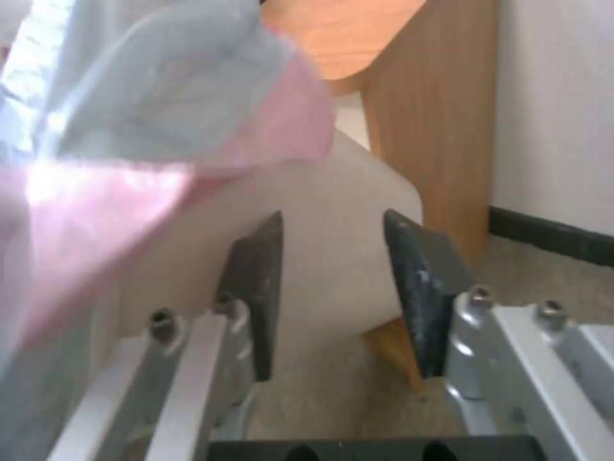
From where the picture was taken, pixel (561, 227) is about 56.9 cm away.
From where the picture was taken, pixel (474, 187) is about 54.4 cm away.
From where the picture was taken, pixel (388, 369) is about 59.9 cm away.
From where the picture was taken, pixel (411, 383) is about 55.8 cm away.
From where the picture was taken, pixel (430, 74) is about 36.1 cm away.
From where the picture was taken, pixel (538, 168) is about 53.0 cm away.
